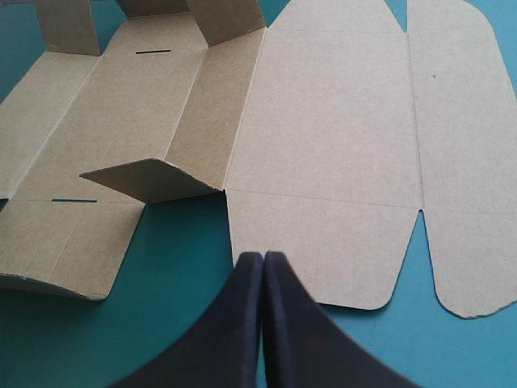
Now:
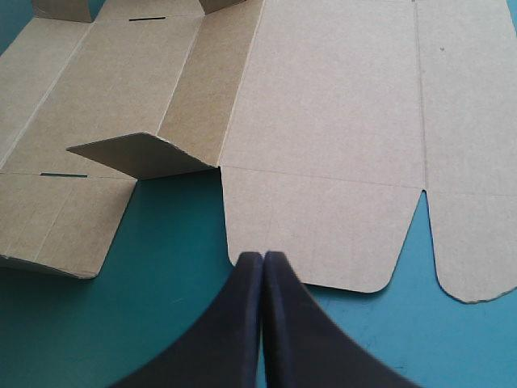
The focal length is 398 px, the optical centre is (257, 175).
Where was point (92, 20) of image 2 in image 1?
[101, 53]
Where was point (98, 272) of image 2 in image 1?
[108, 294]
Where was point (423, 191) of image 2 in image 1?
[420, 211]
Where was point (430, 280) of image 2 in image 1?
[429, 296]
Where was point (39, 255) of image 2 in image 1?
[50, 279]
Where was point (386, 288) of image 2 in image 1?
[387, 304]
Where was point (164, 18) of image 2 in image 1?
[169, 50]
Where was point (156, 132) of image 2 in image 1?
[163, 158]
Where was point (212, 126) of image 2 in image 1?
[217, 152]
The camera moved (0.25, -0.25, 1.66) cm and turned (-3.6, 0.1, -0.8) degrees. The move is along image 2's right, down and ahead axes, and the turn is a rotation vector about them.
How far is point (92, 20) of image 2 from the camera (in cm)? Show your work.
In image 1: (101, 53)
Lens distortion: small
Corrected for the turn = (101, 53) rotated by (3.6, -0.1, 0.8) degrees = (99, 23)
Shift in x = 99 - 92 = 7 px, too small to triangulate
Depth by eye ≈ 58.8 cm
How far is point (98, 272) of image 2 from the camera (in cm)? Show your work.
In image 1: (108, 294)
Lens distortion: small
Corrected for the turn = (108, 294) rotated by (3.6, -0.1, 0.8) degrees = (108, 265)
Shift in x = 108 - 98 = 10 px
Pixels from centre = 108 - 257 = -149 px
Depth = (focal length · move right - pixels from centre · move ahead) / shift = (398 · 0.25 - (-149) · 1.66) / 10 = (99.5 - (-247.34)) / 10 = 346.84 / 10 = 34.7 cm
